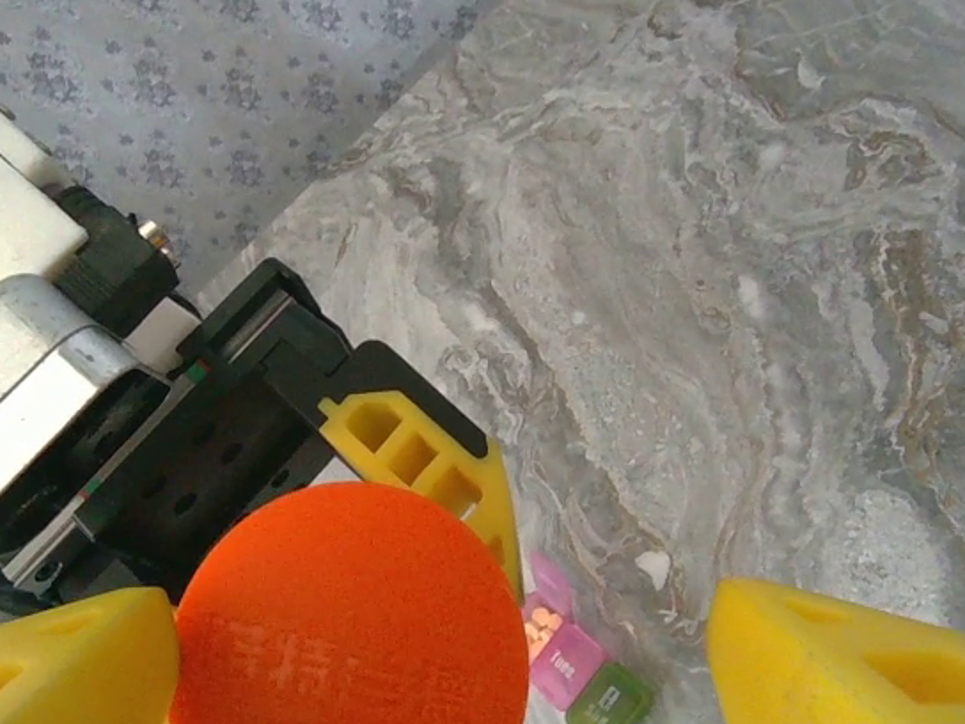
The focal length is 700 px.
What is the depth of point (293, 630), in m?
0.092
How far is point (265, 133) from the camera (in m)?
0.748
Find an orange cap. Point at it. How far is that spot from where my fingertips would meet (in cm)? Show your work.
Where the fingertips would meet: at (441, 616), depth ≈ 9.3 cm
Orange cap: at (350, 620), depth ≈ 9.3 cm
Forward = object depth - fingertip depth = 9.3 - 9.3 = 0.0 cm
Right of the fingertips ≈ -1.2 cm
Down from the fingertips ≈ 0.0 cm
Distance = √(forward² + right² + down²) = √(0.0² + (-1.2)² + 0.0²) = 1.2 cm
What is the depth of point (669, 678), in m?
0.368
